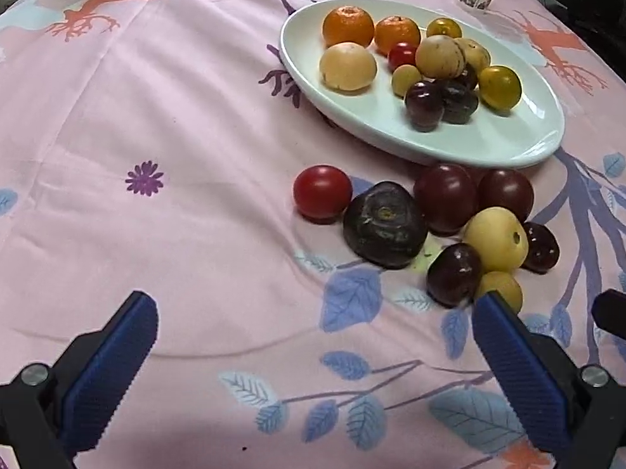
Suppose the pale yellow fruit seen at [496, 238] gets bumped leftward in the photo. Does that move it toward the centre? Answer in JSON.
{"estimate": "yes"}
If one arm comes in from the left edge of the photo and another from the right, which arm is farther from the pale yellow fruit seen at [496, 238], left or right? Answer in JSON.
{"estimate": "left"}
